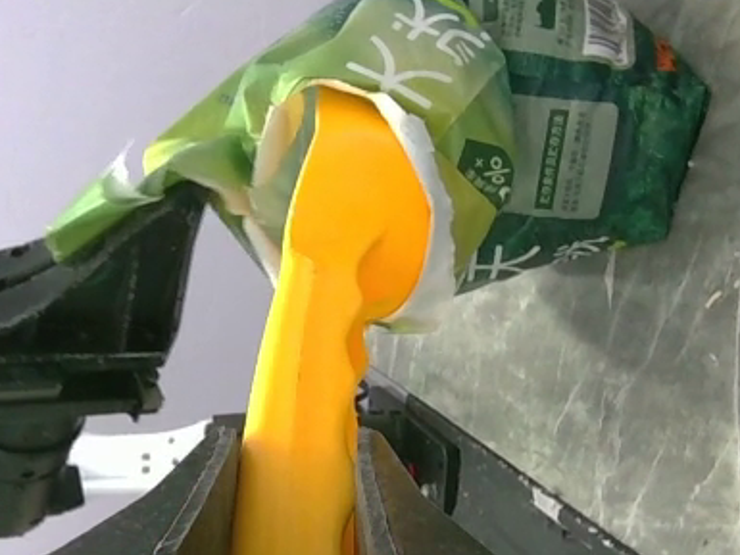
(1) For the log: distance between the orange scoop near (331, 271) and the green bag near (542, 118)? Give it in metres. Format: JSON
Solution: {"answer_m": 0.149}
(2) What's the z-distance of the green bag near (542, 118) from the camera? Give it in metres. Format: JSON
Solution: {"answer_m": 0.301}
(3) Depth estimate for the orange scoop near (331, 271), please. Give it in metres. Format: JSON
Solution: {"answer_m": 0.187}
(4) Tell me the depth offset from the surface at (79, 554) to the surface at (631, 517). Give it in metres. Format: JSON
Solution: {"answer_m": 0.247}
